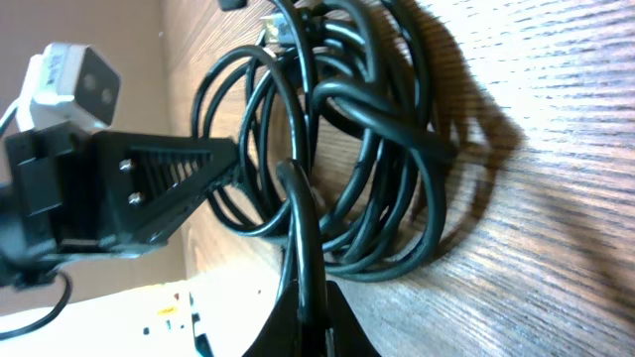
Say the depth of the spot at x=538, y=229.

8.2 centimetres

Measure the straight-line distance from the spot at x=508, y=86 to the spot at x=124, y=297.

229.0 centimetres

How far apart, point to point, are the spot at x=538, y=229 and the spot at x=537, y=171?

1.5 centimetres

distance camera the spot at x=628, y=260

6.8 centimetres

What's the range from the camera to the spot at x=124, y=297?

190.0 centimetres

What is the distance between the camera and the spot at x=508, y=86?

8.4 centimetres

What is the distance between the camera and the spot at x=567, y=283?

7.8 centimetres

